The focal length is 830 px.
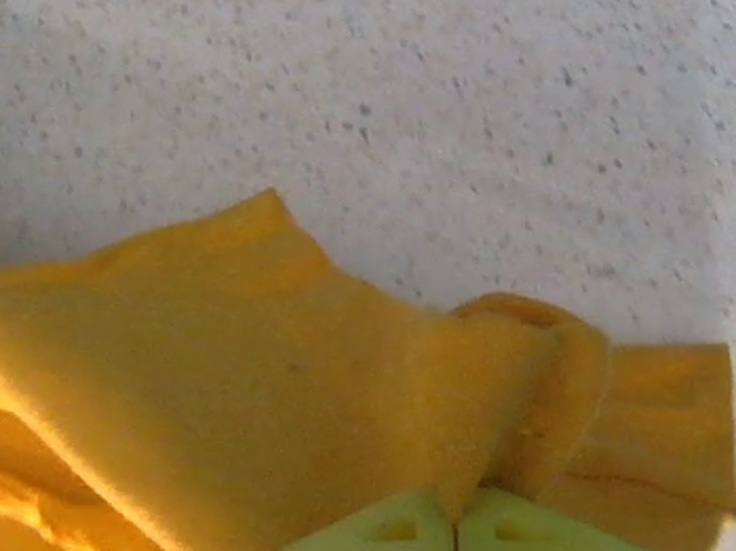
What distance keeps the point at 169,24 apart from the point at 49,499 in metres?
0.18

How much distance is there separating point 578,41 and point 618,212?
2.67 inches

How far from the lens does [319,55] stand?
0.32 meters

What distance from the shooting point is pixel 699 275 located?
29.4 centimetres

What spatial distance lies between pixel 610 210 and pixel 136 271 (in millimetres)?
173

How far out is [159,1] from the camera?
0.32 m

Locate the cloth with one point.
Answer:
(211, 366)

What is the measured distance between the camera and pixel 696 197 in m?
0.30

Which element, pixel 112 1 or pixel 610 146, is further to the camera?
pixel 112 1

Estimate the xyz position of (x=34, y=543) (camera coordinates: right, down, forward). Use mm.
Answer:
(-113, 91, 298)

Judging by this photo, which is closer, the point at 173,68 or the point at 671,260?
the point at 671,260

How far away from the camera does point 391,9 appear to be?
0.31 m

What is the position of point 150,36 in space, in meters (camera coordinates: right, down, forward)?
(-0.084, -0.093, 0.323)

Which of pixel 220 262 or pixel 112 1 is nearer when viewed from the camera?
pixel 220 262

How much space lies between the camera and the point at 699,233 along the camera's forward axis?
0.29 meters

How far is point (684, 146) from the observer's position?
29.9 centimetres

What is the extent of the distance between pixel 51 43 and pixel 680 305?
0.26m

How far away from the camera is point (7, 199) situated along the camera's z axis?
0.32m
